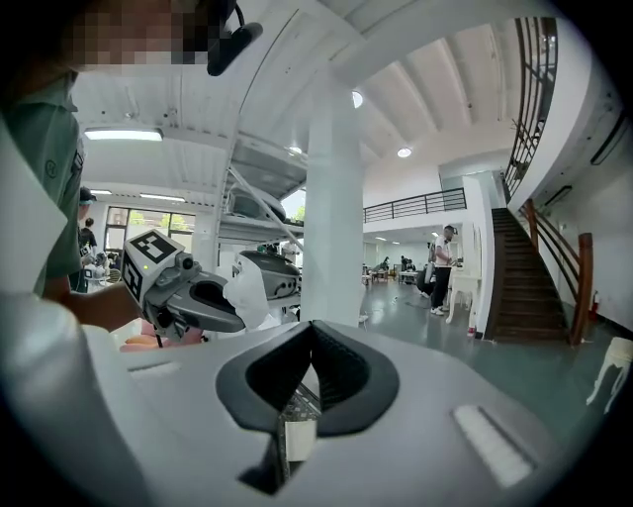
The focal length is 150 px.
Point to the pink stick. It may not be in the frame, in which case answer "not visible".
not visible

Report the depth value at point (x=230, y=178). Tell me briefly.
Somewhere near 1.12 meters.

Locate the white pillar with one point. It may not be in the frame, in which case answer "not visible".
(x=331, y=218)

